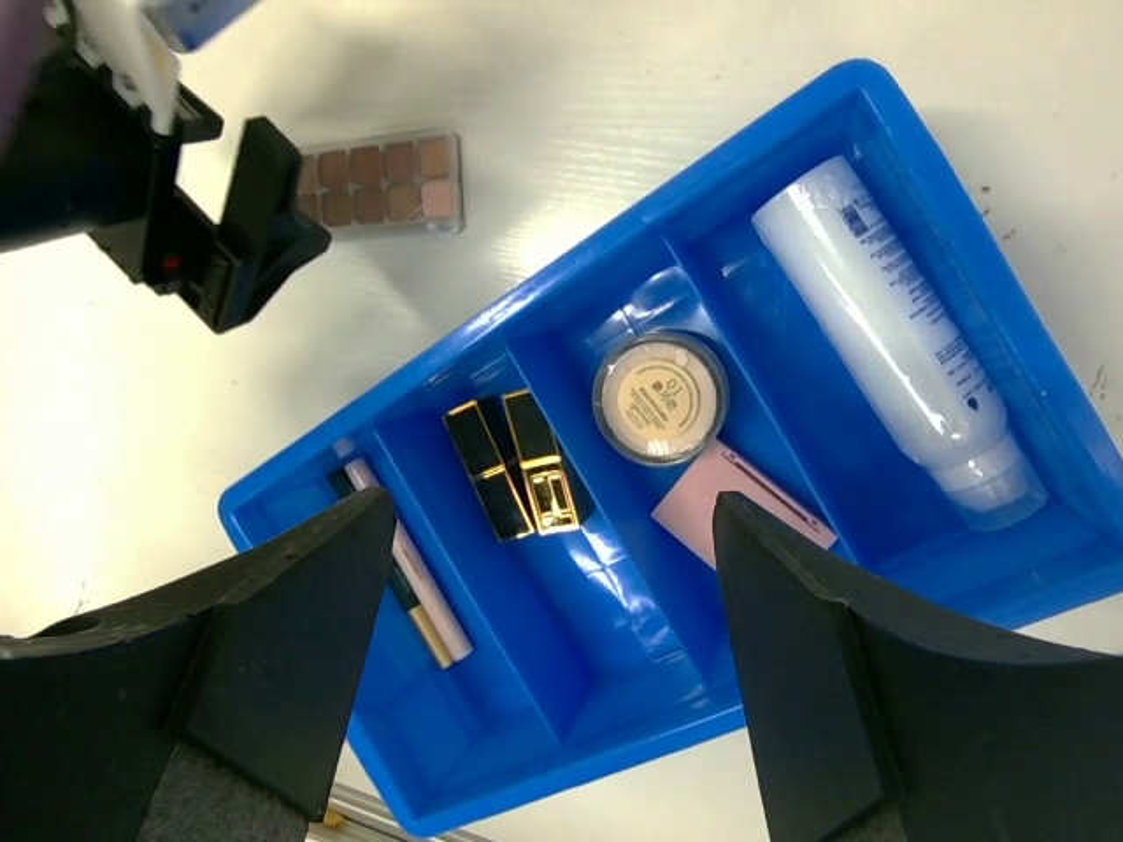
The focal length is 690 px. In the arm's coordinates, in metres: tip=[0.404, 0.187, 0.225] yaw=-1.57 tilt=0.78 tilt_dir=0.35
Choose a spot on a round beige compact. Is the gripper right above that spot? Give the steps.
Round beige compact: pixel (660, 393)
Where the gripper would land: (690, 405)
Gap right in the image ~ -0.014 m
Gap up in the image ~ 0.005 m
Image right, in the arm's axes = (cos(yaw), sin(yaw)) = (cos(-1.57), sin(-1.57)) = (0.001, -1.000)
Image up, in the arm's axes = (-sin(yaw), cos(yaw)) = (1.000, 0.001)
Move = gap right * image right + gap up * image up = -0.014 * (0.001, -1.000) + 0.005 * (1.000, 0.001) = (0.005, 0.014) m
New position = tip + move = (0.404, 0.187) + (0.005, 0.014) = (0.409, 0.201) m
Distance to move = sqrt(0.005**2 + 0.014**2) = 0.015 m
Lined up (within 0.02 m)? 0.015 < 0.02, so yes
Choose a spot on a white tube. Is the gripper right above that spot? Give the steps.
White tube: pixel (918, 372)
Where the gripper would land: (690, 405)
Gap right in the image ~ 0.091 m
Gap up in the image ~ 0.019 m
Image right, in the arm's axes = (cos(yaw), sin(yaw)) = (cos(-1.57), sin(-1.57)) = (0.001, -1.000)
Image up, in the arm's axes = (-sin(yaw), cos(yaw)) = (1.000, 0.001)
Move = gap right * image right + gap up * image up = 0.091 * (0.001, -1.000) + 0.019 * (1.000, 0.001) = (0.019, -0.091) m
New position = tip + move = (0.404, 0.187) + (0.019, -0.091) = (0.423, 0.096) m
Distance to move = sqrt(0.019**2 + (-0.091)**2) = 0.093 m
Lined up (within 0.02 m)? 0.093 >= 0.02, so no
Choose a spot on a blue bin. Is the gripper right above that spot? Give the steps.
Blue bin: pixel (599, 674)
Where the gripper would land: (690, 405)
Gap right in the image ~ -0.051 m
Gap up in the image ~ -0.154 m
Image right, in the arm's axes = (cos(yaw), sin(yaw)) = (cos(-1.57), sin(-1.57)) = (0.001, -1.000)
Image up, in the arm's axes = (-sin(yaw), cos(yaw)) = (1.000, 0.001)
Move = gap right * image right + gap up * image up = -0.051 * (0.001, -1.000) + (-0.154) * (1.000, 0.001) = (-0.154, 0.051) m
New position = tip + move = (0.404, 0.187) + (-0.154, 0.051) = (0.250, 0.238) m
Distance to move = sqrt((-0.154)**2 + 0.051**2) = 0.162 m
Lined up (within 0.02 m)? 0.162 >= 0.02, so no
